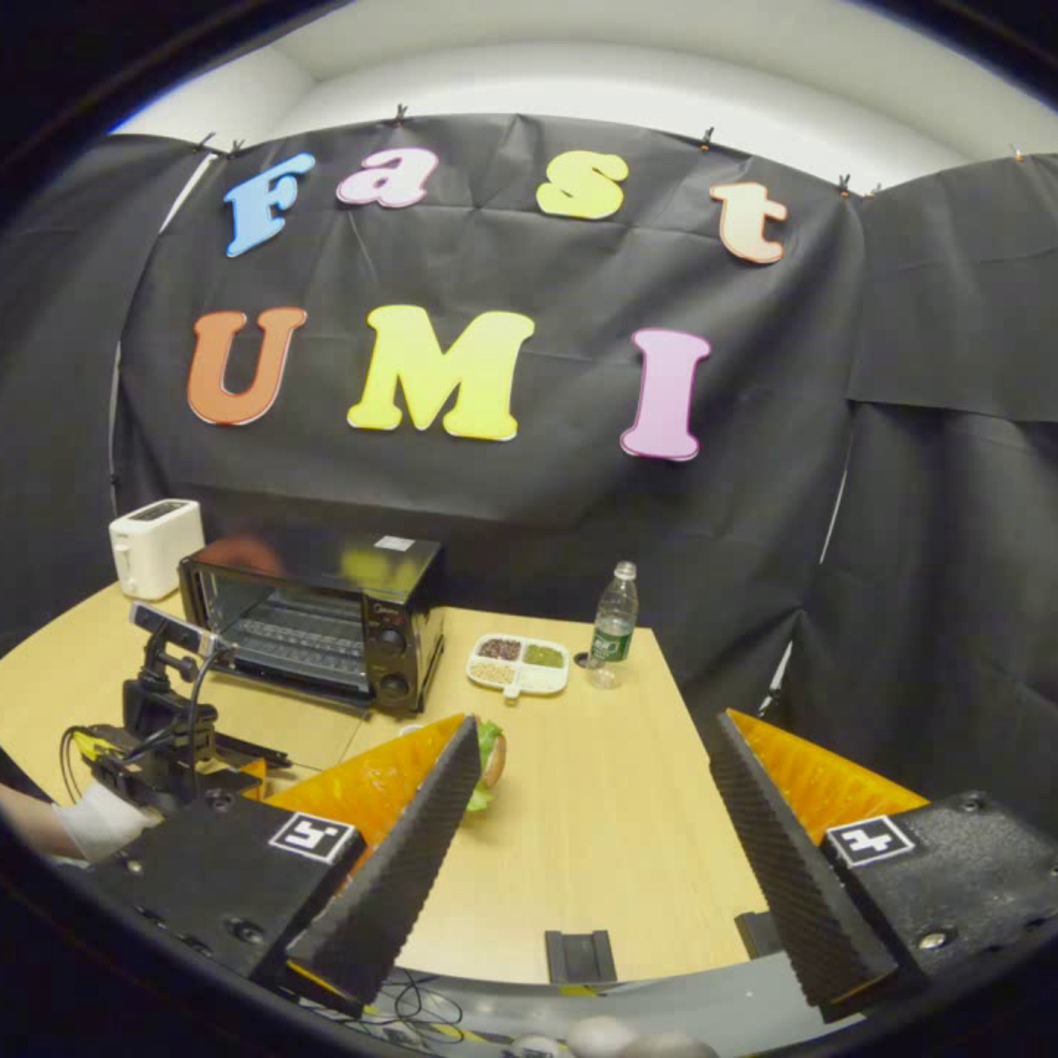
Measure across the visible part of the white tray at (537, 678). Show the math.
True size ≈ 16.0 cm
Opposite edges: (466, 660), (566, 676)
Size in pixels = sqrt((566 - 466)^2 + (676 - 660)^2) = 101 px
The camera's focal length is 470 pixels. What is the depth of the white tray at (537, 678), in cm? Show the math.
Depth = focal length * true size / size in pixels = 470 * 16.0 / 101 = 74.5 cm
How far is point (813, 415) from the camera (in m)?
0.951
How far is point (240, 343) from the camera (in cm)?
72.6
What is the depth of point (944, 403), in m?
0.680
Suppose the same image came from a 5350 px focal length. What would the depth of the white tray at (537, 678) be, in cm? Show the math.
Depth = focal length * true size / size in pixels = 5350 * 16.0 / 101 = 847.5 cm
